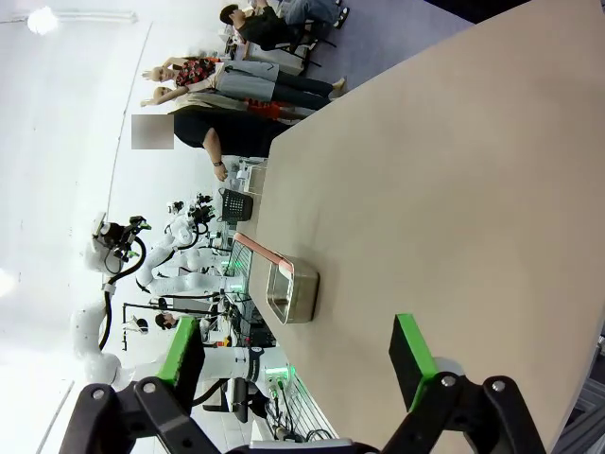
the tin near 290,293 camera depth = 62.7 cm.
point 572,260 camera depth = 20.4 cm.
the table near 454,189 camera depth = 34.7 cm.
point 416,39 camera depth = 180.3 cm.
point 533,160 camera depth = 24.8 cm.
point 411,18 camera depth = 185.1 cm.
